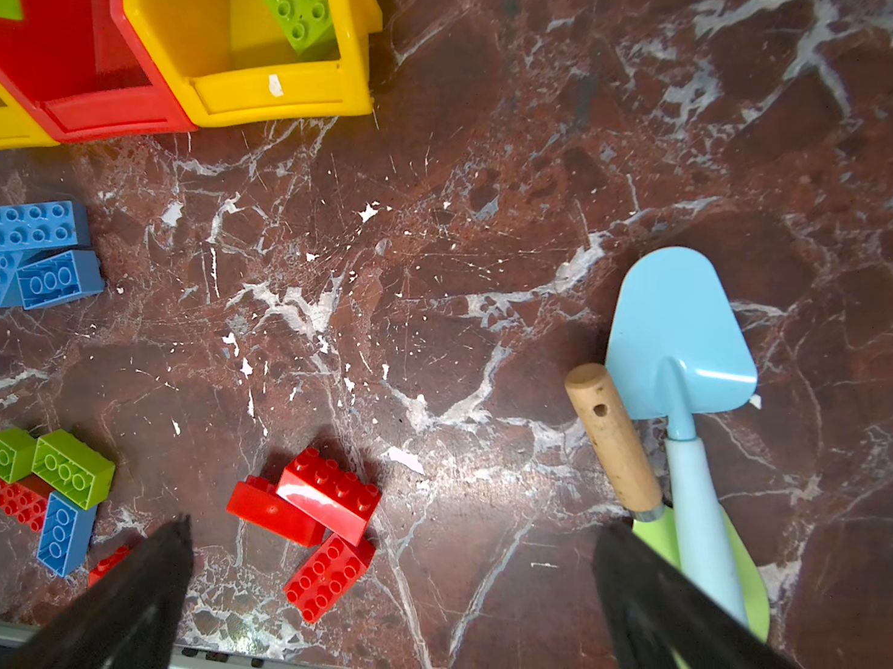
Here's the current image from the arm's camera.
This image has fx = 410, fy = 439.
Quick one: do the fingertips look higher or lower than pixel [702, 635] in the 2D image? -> The fingertips are higher in the 2D image.
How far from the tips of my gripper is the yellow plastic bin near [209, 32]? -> The straight-line distance between the gripper tips and the yellow plastic bin near [209, 32] is 29.5 cm.
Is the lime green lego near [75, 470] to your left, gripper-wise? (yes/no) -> yes
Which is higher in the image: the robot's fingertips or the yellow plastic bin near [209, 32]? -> In the image, the yellow plastic bin near [209, 32] appears higher than the robot's fingertips.
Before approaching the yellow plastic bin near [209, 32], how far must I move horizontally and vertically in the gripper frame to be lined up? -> In the tool frame, pointing the fingers straight at the yellow plastic bin near [209, 32] calls for a shift of 10.9 cm left and 11.6 cm up.
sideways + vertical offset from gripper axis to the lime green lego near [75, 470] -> The sideways and vertical offset from the gripper's axis to the lime green lego near [75, 470] is 25.8 cm left and 18.2 cm down.
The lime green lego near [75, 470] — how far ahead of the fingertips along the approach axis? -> To be level with the lime green lego near [75, 470], the gripper must still advance 19.2 cm.
